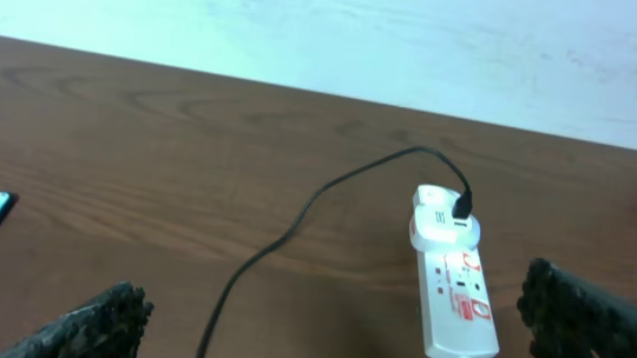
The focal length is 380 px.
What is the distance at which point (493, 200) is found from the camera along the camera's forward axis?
516 mm

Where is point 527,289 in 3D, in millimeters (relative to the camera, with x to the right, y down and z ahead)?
(49, 26, 90)

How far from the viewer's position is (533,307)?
88mm

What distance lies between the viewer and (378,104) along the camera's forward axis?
65.0 centimetres

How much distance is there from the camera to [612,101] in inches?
23.35

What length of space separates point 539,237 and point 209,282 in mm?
399

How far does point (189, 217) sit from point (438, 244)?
274mm

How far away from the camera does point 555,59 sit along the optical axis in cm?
56.1

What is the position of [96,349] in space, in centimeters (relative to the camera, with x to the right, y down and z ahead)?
(-4.4, 3.3, 7.6)

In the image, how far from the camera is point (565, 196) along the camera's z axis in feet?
1.776

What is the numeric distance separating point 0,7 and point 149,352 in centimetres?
65.6

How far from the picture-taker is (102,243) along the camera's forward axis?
40.1cm

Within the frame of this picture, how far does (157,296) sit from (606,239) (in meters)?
0.540

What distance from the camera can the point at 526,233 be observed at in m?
0.482

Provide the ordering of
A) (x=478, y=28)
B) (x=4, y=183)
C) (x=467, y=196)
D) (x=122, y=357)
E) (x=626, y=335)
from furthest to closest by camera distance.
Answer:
(x=478, y=28)
(x=4, y=183)
(x=467, y=196)
(x=122, y=357)
(x=626, y=335)

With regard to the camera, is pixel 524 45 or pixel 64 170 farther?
pixel 524 45

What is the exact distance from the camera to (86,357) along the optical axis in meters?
0.073

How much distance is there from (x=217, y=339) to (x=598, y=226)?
495 millimetres

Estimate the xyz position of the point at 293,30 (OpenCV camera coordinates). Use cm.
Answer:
(-3.9, -23.2, 58.7)

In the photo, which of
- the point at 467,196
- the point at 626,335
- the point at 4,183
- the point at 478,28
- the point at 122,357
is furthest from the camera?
the point at 478,28

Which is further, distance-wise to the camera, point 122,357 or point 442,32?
point 442,32

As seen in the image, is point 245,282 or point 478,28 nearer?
point 245,282

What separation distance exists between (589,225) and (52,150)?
0.708m
